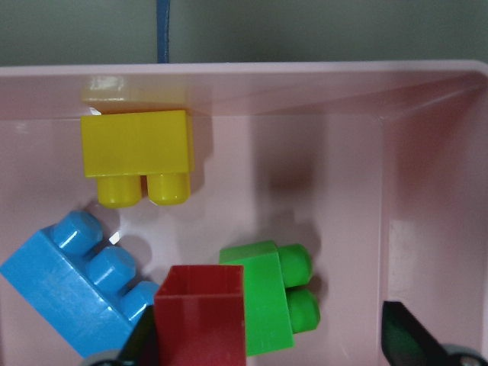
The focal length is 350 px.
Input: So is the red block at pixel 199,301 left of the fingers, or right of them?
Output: left
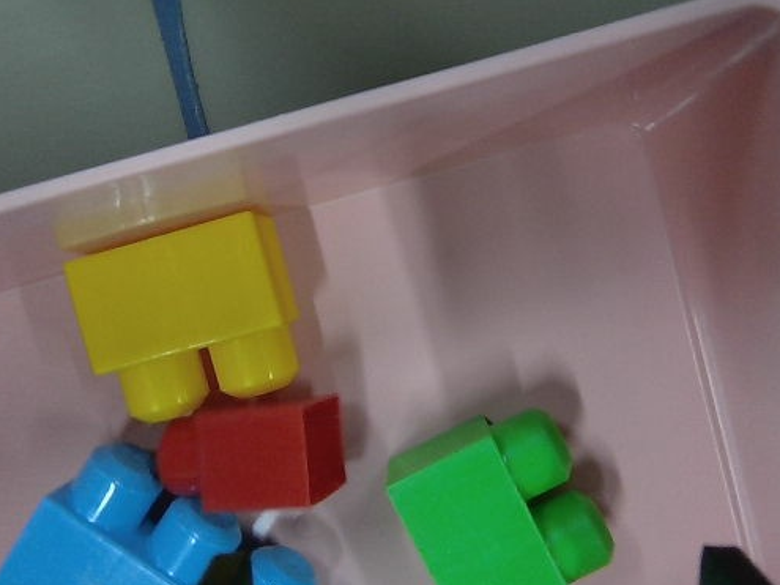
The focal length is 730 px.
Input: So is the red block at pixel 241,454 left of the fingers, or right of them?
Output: left
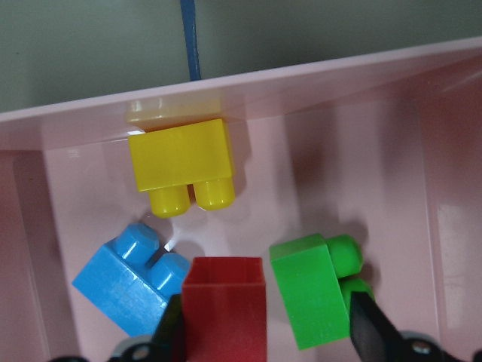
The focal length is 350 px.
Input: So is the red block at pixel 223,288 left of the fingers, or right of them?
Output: left
